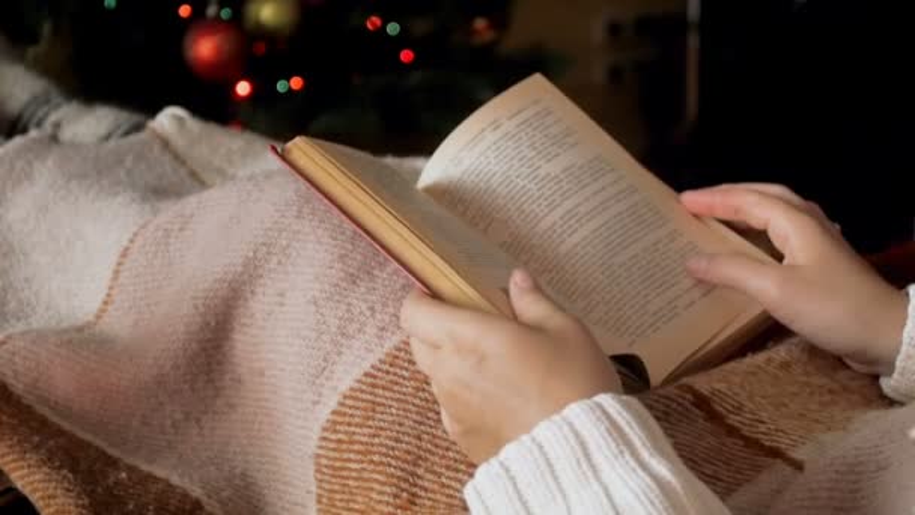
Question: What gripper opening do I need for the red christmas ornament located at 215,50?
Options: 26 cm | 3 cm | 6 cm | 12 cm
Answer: 6 cm

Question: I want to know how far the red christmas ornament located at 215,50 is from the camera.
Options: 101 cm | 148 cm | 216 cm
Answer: 148 cm

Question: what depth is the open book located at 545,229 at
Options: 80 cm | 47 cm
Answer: 80 cm

